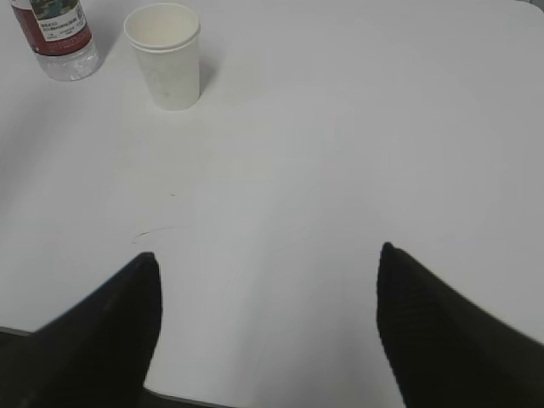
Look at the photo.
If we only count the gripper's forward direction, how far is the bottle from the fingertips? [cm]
35.7

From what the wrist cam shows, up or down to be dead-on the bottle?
up

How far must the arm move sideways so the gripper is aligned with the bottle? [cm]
left: 20.9

